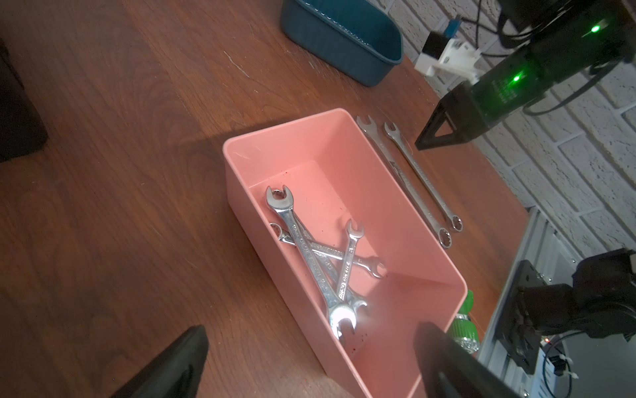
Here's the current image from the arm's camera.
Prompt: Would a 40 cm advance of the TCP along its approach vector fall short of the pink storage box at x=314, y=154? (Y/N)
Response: N

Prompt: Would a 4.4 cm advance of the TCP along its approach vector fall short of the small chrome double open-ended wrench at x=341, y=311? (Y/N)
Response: Y

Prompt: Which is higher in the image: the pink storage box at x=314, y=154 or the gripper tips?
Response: the pink storage box at x=314, y=154

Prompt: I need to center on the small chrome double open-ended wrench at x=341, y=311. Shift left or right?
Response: right

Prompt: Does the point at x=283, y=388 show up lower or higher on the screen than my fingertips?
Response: lower

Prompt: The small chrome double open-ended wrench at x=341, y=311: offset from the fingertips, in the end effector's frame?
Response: right by 2.9 cm; down by 12.2 cm; forward by 10.4 cm

